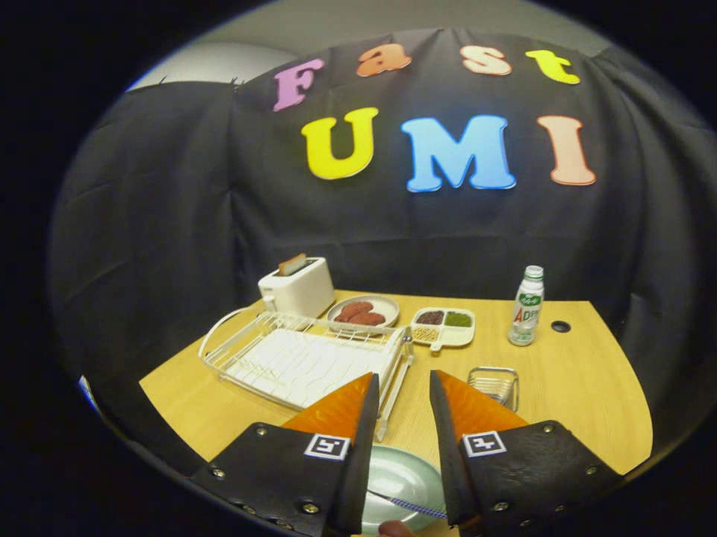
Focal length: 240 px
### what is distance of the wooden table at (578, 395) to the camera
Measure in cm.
Its depth is about 23.2 centimetres.

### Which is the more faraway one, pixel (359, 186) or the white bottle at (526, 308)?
The more distant is pixel (359, 186).

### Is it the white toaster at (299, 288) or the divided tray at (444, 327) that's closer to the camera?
The divided tray is nearer.

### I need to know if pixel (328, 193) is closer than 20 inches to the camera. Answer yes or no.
no

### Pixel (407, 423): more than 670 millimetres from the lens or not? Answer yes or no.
no

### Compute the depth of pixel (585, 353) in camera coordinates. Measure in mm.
Approximately 320 millimetres.

